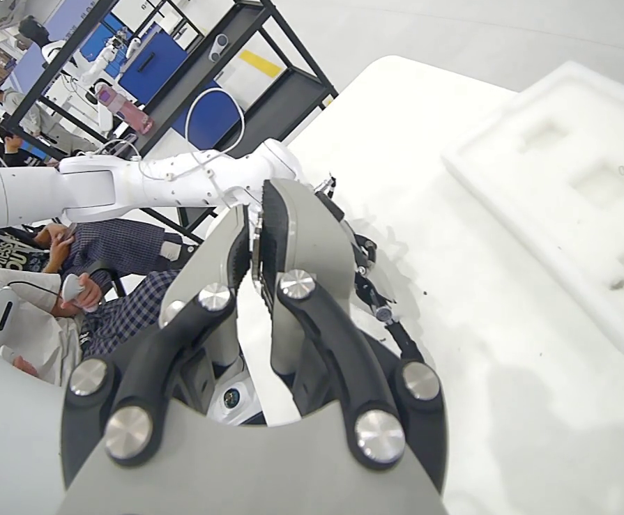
Please report the distance between the lens and pixel (x=521, y=472). Answer: 0.36 m
Please report the distance between the lens and pixel (x=500, y=22). Answer: 1.30 m
Please report the distance between the lens and pixel (x=427, y=97). Answer: 0.59 m
Please report the distance between the lens and pixel (x=288, y=400). Answer: 0.52 m
